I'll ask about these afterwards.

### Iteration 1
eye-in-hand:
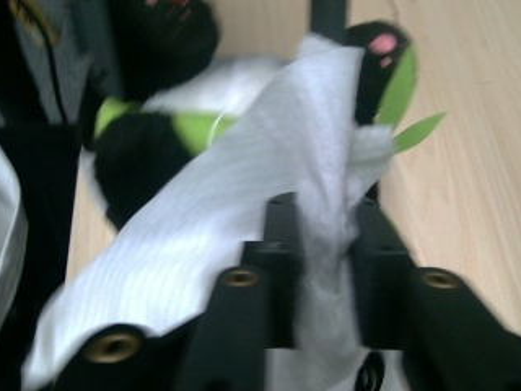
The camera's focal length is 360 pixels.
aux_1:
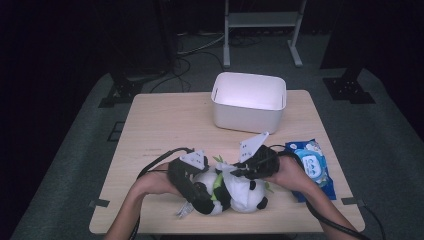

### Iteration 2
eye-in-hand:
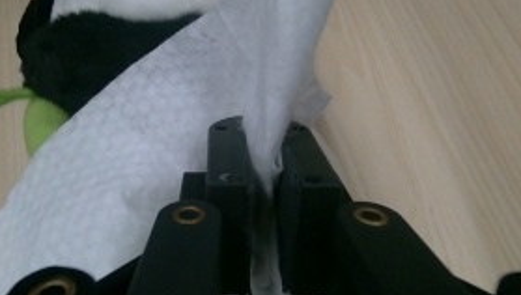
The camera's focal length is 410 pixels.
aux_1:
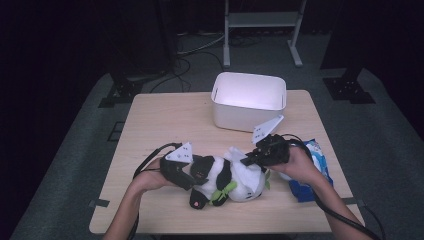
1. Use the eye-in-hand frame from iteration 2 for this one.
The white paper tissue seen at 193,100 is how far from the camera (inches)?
4.7 inches
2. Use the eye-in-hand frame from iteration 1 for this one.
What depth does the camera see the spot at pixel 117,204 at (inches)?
5.3 inches
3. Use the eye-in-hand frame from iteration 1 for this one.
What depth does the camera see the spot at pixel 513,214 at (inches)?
9.7 inches
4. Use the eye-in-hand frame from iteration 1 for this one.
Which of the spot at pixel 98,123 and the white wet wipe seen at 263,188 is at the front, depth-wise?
the white wet wipe seen at 263,188
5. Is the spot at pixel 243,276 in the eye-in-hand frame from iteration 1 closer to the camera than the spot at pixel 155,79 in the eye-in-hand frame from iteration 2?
yes
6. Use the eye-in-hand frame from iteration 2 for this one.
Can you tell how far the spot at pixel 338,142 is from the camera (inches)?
10.1 inches
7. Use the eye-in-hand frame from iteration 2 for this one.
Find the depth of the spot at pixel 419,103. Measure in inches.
10.6 inches
